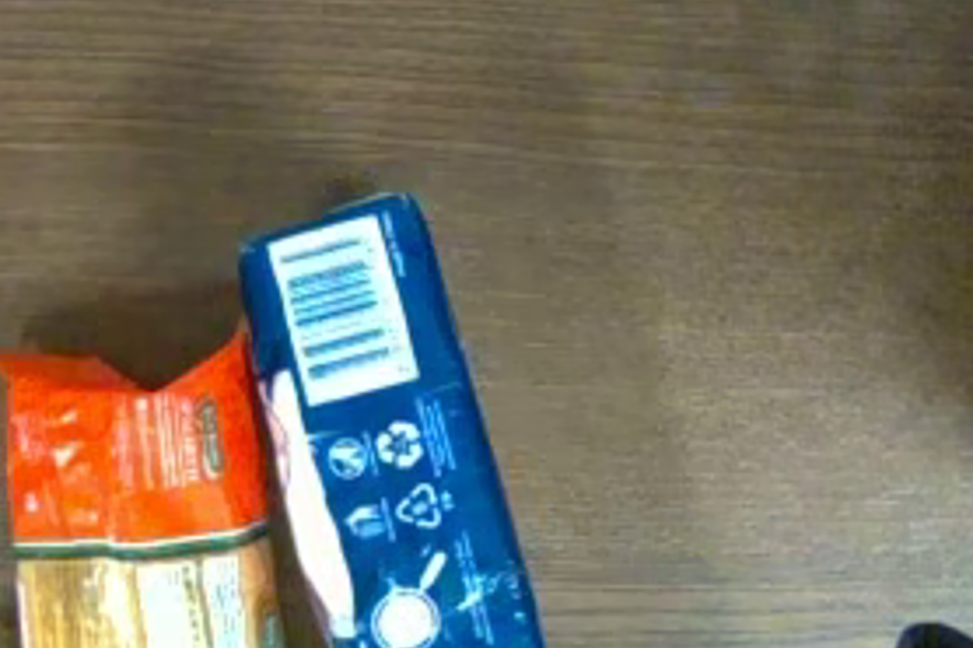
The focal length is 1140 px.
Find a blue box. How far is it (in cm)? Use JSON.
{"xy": [397, 506], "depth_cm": 30.1}
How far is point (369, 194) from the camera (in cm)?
38.6
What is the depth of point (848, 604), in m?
0.364
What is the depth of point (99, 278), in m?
0.389
